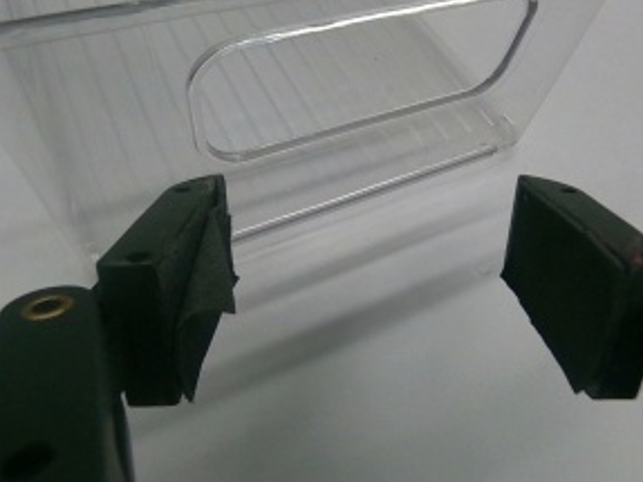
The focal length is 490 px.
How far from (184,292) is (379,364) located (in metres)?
0.067

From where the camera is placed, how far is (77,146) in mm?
150

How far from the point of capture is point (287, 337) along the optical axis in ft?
0.432

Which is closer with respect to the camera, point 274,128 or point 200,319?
point 200,319

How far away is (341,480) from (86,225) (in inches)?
3.84

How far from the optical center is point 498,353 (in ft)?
0.444

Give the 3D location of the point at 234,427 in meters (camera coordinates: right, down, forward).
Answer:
(-0.021, 0.045, 0.119)

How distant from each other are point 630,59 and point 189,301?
0.764 ft

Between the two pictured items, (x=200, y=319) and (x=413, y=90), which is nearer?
(x=200, y=319)

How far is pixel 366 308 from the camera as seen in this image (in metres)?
0.139

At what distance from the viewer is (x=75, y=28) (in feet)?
0.227

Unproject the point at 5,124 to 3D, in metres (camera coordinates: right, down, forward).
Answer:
(-0.053, -0.020, 0.084)

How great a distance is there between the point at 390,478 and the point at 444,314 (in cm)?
4.7

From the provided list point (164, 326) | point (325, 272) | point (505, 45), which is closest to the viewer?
point (164, 326)

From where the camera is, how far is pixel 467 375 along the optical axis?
0.430ft

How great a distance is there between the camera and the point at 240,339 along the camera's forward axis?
13.0 cm

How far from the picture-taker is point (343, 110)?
17.7 centimetres
